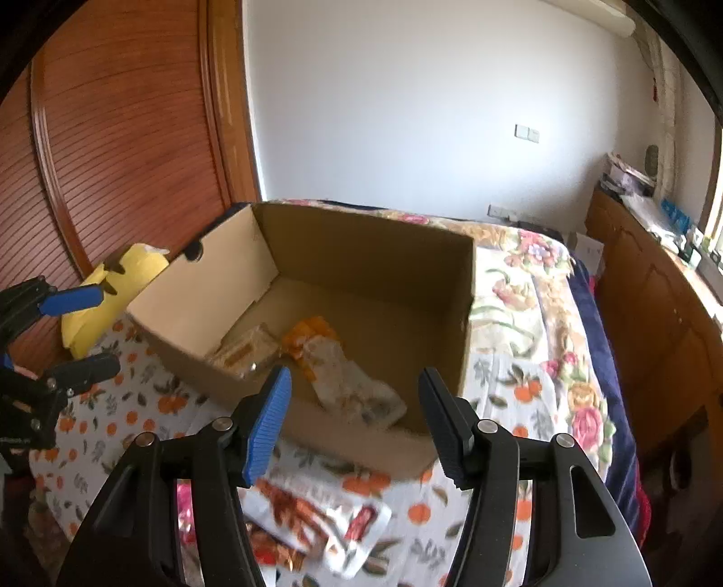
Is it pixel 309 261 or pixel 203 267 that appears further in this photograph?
pixel 309 261

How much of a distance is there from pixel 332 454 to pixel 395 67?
6.189ft

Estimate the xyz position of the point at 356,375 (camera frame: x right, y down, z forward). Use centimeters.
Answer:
(0.3, 7.8, 27.8)

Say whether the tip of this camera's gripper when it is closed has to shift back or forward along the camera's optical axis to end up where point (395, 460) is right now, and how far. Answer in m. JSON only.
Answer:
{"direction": "forward", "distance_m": 0.041}

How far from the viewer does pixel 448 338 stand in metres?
0.275

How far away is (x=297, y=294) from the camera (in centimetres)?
39.9

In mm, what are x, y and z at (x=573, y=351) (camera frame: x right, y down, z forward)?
(601, 142, 578)

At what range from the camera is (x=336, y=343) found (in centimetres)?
31.1

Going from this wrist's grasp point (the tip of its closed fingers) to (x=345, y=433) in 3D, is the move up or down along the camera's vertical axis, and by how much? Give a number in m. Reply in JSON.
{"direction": "down", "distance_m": 0.048}

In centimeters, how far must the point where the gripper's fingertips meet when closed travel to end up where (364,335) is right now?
21.4

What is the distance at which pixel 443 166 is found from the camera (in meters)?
1.610

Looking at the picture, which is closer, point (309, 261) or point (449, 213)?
point (309, 261)

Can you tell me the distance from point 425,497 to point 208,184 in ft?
3.878

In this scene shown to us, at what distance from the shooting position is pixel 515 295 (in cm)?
77.5

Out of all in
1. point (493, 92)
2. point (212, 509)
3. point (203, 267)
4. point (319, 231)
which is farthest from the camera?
point (493, 92)

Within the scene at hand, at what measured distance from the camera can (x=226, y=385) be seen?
0.595 ft

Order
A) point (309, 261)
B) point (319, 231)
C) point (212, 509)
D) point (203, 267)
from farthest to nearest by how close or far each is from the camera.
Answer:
point (309, 261), point (319, 231), point (203, 267), point (212, 509)

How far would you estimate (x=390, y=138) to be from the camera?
1593 millimetres

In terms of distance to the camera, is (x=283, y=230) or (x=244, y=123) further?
(x=244, y=123)

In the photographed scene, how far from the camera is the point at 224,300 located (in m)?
0.333

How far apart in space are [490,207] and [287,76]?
1.692 meters

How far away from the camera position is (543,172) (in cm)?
136.1

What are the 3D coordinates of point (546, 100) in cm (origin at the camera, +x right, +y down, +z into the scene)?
(117.1, -121.0, 104.6)

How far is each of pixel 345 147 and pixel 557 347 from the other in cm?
174.1

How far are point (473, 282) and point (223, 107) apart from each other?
1.987 metres

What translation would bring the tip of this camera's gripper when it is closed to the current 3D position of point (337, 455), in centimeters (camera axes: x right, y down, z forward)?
(-1.6, 10.0, 8.6)

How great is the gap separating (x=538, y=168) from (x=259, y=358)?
191.3cm
